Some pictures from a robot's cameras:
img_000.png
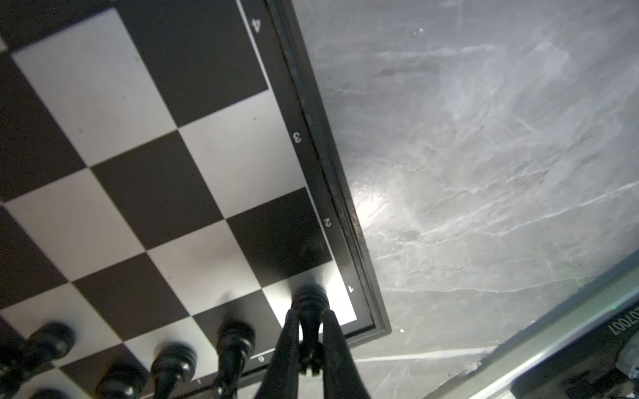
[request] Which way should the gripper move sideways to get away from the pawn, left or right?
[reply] Right.
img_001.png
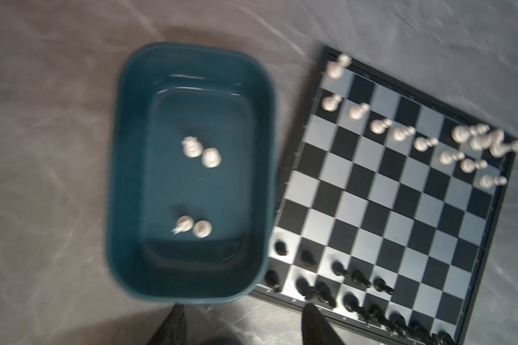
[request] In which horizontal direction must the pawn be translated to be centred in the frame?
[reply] Left.
